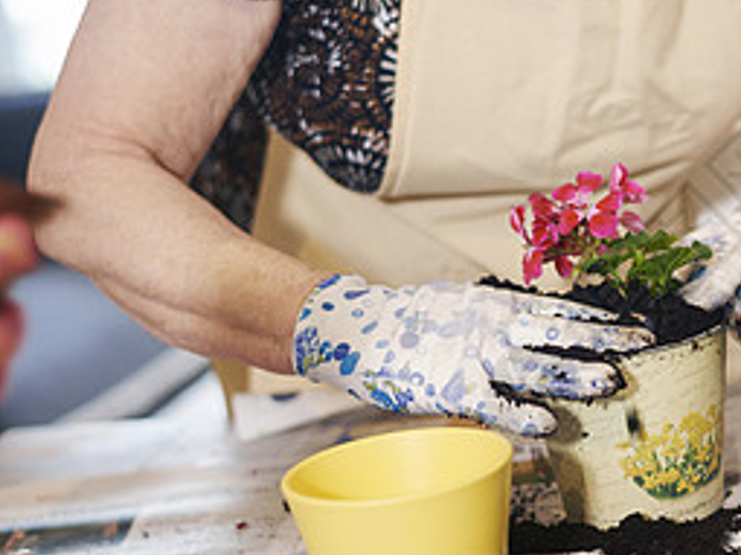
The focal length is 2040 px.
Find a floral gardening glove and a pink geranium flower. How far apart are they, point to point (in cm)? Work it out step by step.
Floral gardening glove: at (457, 350), depth ≈ 117.2 cm
Pink geranium flower: at (576, 222), depth ≈ 117.0 cm
Gap across the image ≈ 10.1 cm
Depth gap = 117.2 - 117.0 = 0.2 cm
Distance = √(gap across the image² + depth gap²) = √(10.1² + 0.2²) = 10.1 cm
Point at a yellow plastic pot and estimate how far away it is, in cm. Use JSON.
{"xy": [399, 512], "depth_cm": 102.2}
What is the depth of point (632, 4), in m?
1.465
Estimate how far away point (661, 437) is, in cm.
116.5
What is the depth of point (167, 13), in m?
1.335
